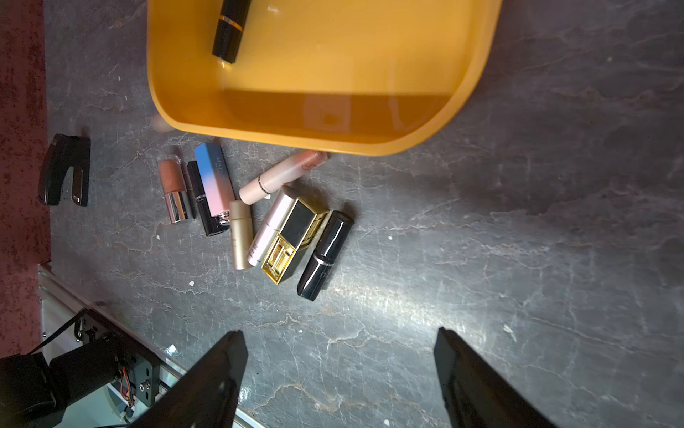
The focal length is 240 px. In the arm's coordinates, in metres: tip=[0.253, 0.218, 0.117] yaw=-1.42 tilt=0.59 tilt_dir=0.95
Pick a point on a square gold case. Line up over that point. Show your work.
Square gold case: at (292, 241)
Where the gripper would land: (397, 269)
Gap right in the image ≈ -0.084 m
Gap up in the image ≈ 0.018 m
Image right, in the arm's axes = (cos(yaw), sin(yaw)) = (cos(-1.42), sin(-1.42)) = (0.150, -0.989)
Image up, in the arm's axes = (-sin(yaw), cos(yaw)) = (0.989, 0.150)
Move = gap right × image right + gap up × image up = -0.084 × (0.150, -0.989) + 0.018 × (0.989, 0.150) = (0.005, 0.086) m
Target = tip + move = (0.253, 0.218) + (0.005, 0.086) = (0.258, 0.304) m
Distance to move = √(0.005² + 0.086²) = 0.086 m
Lined up before moving (within 0.02 m)? 0.086 ≥ 0.02, so no
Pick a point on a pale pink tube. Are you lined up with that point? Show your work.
Pale pink tube: at (285, 174)
Where the gripper would land: (397, 269)
Gap right in the image ≈ -0.096 m
Gap up in the image ≈ 0.070 m
Image right, in the arm's axes = (cos(yaw), sin(yaw)) = (cos(-1.42), sin(-1.42)) = (0.150, -0.989)
Image up, in the arm's axes = (-sin(yaw), cos(yaw)) = (0.989, 0.150)
Move = gap right × image right + gap up × image up = -0.096 × (0.150, -0.989) + 0.070 × (0.989, 0.150) = (0.055, 0.105) m
Target = tip + move = (0.253, 0.218) + (0.055, 0.105) = (0.308, 0.323) m
Distance to move = √(0.055² + 0.105²) = 0.119 m
Lined up (within 0.02 m)? 0.119 ≥ 0.02, so no
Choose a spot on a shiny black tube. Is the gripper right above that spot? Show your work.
Shiny black tube: at (325, 255)
Where the gripper would land: (397, 269)
Gap right in the image ≈ -0.055 m
Gap up in the image ≈ 0.008 m
Image right, in the arm's axes = (cos(yaw), sin(yaw)) = (cos(-1.42), sin(-1.42)) = (0.150, -0.989)
Image up, in the arm's axes = (-sin(yaw), cos(yaw)) = (0.989, 0.150)
Move = gap right × image right + gap up × image up = -0.055 × (0.150, -0.989) + 0.008 × (0.989, 0.150) = (0.000, 0.056) m
Target = tip + move = (0.253, 0.218) + (0.000, 0.056) = (0.253, 0.274) m
Distance to move = √(0.000² + 0.056²) = 0.056 m
Lined up (within 0.02 m)? 0.056 ≥ 0.02, so no
